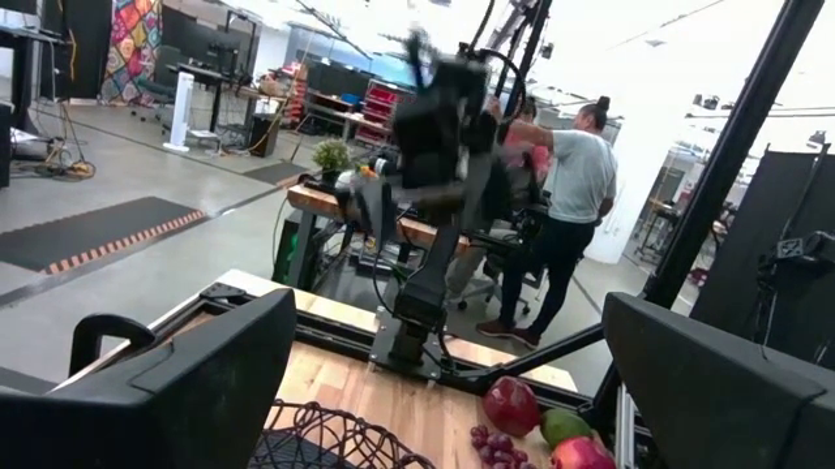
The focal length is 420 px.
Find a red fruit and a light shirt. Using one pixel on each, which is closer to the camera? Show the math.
Red fruit: pixel (509, 403), depth ≈ 64.8 cm
Light shirt: pixel (581, 181), depth ≈ 234.4 cm
Compare the depths: 64.8 < 234.4
Closer to the camera: red fruit
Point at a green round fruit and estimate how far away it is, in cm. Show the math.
Pixel: (564, 425)
Opposite edges: (542, 432), (582, 419)
Size in pixels = √((582 - 542)² + (432 - 419)²) = 42 px
Real size ≈ 6.5 cm
Depth = focal length × real size / size in pixels = 420 × 6.5 / 42 = 65.0 cm
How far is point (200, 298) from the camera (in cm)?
73.0
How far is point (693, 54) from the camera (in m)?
4.391
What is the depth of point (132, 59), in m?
5.129
